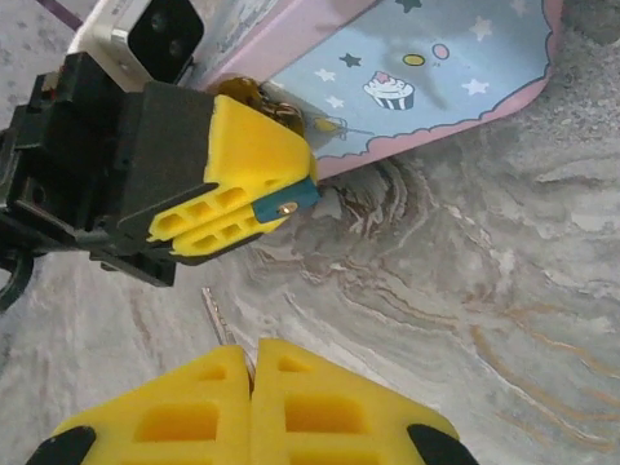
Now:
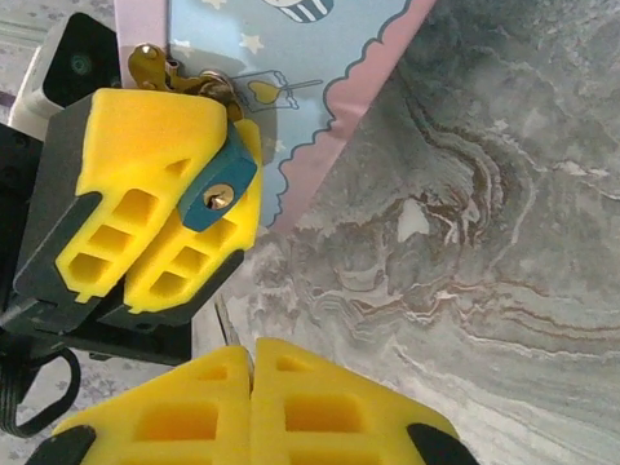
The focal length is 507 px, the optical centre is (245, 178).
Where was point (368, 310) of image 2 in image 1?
[270, 260]
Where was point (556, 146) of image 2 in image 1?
[450, 193]
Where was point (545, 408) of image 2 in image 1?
[383, 355]
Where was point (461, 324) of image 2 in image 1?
[343, 290]
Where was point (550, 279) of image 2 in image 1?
[415, 277]
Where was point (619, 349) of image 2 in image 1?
[440, 329]
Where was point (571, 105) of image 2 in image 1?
[469, 169]
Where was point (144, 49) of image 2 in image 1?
moved
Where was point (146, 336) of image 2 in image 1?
moved
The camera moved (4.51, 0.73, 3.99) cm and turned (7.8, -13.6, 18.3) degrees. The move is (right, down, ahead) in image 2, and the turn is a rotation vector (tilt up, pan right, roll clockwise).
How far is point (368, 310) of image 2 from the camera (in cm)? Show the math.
Match in image 1: (270, 260)
Lens distortion: small
Corrected for the turn = (270, 260) rotated by (-7.8, 13.6, -18.3) degrees = (434, 304)
Disparity in x = 434 − 368 = 66 px
Pixels from centre = 434 − 245 = 189 px
Depth = (focal length × move right − pixels from centre × move ahead) / disparity = (507 × 4.51 − 189 × 3.99) / 66 = (2286.57 − 754.11) / 66 = 1532.46 / 66 = 23.2 cm
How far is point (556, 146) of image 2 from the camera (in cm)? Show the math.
Match in image 1: (450, 193)
Lens distortion: small
Corrected for the turn = (450, 193) rotated by (-7.8, 13.6, -18.3) degrees = (613, 173)
Disparity in x = 613 − 556 = 57 px
Pixels from centre = 613 − 245 = 368 px
Depth = (focal length × move right − pixels from centre × move ahead) / disparity = (507 × 4.51 − 368 × 3.99) / 57 = (2286.57 − 1468.32) / 57 = 818.25 / 57 = 14.4 cm
